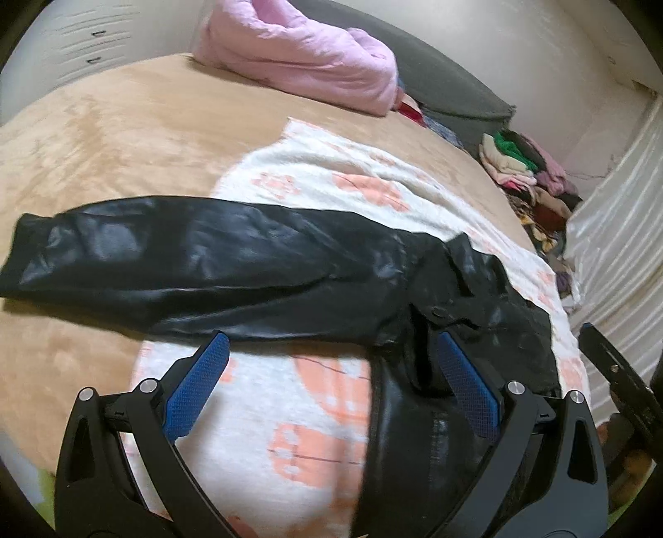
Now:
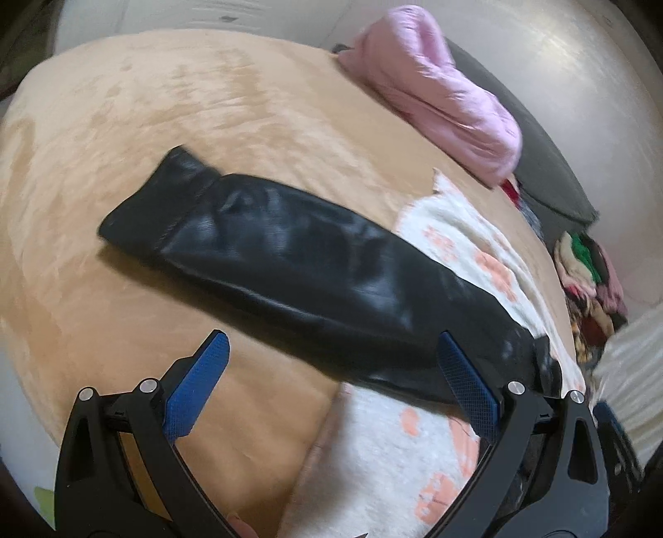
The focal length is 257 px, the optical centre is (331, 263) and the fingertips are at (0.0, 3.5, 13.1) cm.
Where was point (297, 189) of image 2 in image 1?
[112, 200]
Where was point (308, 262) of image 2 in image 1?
[119, 255]
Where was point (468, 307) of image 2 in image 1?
[312, 233]
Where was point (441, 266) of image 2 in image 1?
[263, 206]
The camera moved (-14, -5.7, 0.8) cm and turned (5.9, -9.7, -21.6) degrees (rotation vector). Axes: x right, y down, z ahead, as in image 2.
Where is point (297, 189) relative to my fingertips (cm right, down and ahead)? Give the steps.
Same point in image 1: (112, 200)
Lens distortion: too large to triangulate
Estimated depth ≈ 21.9 cm
Right of the camera ≈ -3.0 cm
Down from the camera ≈ -6.6 cm
Offset = (right, down, depth) - fingertips = (-3.0, -6.6, 21.9) - (0.0, 3.5, 13.1) = (-3.0, -10.1, 8.8) cm
Between the fingers? no
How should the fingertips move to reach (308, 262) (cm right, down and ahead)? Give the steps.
Same point in image 1: (119, 255)
Lens distortion: too large to triangulate
Estimated depth ≈ 18.4 cm
Right of the camera = (x - centre x) × depth / focal length = (308 - 331) × 18.4 / 257 = -1.6 cm
Down from the camera = (y - centre y) × depth / focal length = (262 - 263) × 18.4 / 257 = -0.1 cm
Offset = (right, down, depth) - fingertips = (-1.6, -0.1, 18.4) - (0.0, 3.5, 13.1) = (-1.6, -3.6, 5.3) cm
Between the fingers? no
